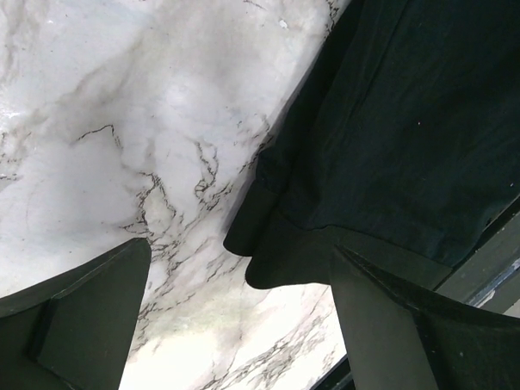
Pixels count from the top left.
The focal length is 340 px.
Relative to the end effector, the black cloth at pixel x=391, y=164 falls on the right.
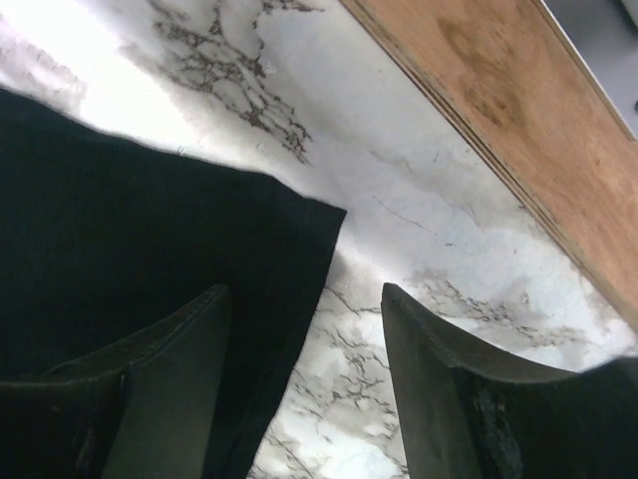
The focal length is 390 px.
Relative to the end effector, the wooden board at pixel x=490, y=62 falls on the right.
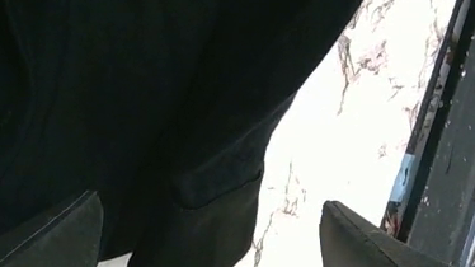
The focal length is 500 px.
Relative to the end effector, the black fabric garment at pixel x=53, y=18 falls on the left.
